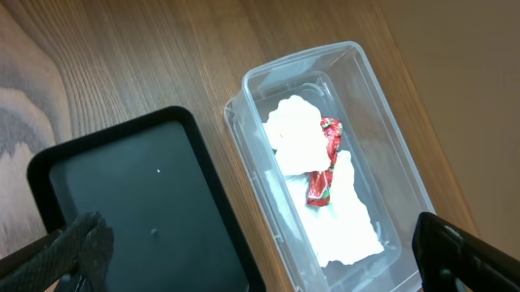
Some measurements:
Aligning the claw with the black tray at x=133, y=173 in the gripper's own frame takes 162 millimetres left and 165 millimetres down.
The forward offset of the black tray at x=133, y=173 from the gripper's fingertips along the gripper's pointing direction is 252 millimetres.
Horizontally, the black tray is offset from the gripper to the left.
